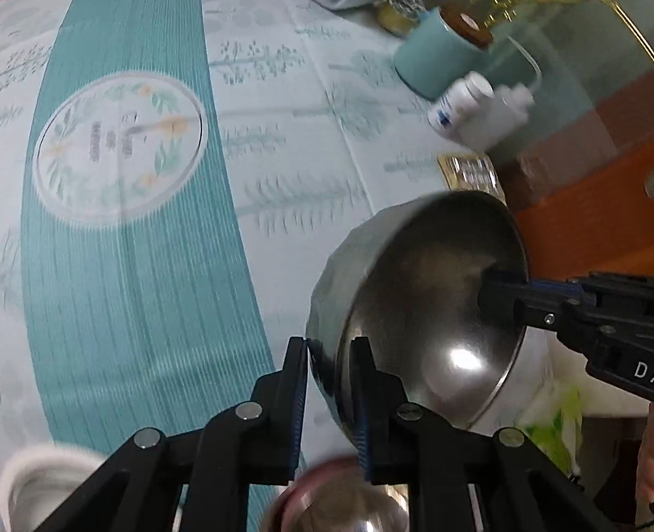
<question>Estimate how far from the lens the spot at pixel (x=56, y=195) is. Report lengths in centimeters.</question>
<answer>24.1</answer>
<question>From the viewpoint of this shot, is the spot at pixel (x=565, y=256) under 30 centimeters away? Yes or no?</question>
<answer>No</answer>
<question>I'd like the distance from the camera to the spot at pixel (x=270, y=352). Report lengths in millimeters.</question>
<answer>282</answer>
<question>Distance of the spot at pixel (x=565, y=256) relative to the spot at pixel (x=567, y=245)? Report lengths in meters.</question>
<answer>0.016</answer>
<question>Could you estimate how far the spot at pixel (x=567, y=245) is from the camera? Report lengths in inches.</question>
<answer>14.8</answer>
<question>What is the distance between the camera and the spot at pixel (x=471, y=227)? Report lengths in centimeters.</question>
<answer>14.4</answer>
